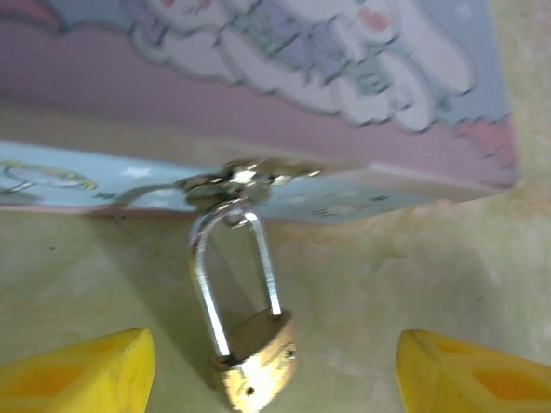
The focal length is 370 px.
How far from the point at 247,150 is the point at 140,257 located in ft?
0.237

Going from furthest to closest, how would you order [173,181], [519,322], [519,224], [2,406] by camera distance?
[519,224], [519,322], [173,181], [2,406]

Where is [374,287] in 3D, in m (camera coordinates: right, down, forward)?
(0.047, 0.039, 0.173)

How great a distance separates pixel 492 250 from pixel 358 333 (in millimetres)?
135

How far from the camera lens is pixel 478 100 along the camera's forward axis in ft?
0.357

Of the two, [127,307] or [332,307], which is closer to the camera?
[127,307]

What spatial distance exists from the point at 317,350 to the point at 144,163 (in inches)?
4.43

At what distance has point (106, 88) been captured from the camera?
48 mm

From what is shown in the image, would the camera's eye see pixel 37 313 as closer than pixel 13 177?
No

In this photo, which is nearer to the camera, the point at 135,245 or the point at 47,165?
the point at 47,165

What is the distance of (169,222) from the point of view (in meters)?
0.126

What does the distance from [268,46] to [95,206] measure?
6.9 centimetres

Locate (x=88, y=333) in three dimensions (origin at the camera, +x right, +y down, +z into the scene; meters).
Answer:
(-0.055, 0.037, 0.105)

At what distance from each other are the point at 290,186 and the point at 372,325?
0.342 ft

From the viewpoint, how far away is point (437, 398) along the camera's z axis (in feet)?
0.241

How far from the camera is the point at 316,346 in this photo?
5.85 inches

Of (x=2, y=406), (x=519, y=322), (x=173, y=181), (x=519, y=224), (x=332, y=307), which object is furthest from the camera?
(x=519, y=224)

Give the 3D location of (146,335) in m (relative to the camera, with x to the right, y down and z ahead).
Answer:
(-0.032, 0.032, 0.089)

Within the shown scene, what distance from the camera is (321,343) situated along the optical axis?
150mm

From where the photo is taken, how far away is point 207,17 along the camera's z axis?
0.060 meters

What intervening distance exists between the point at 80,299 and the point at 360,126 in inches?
3.62

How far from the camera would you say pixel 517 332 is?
0.777ft

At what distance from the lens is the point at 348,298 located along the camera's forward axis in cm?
16.3
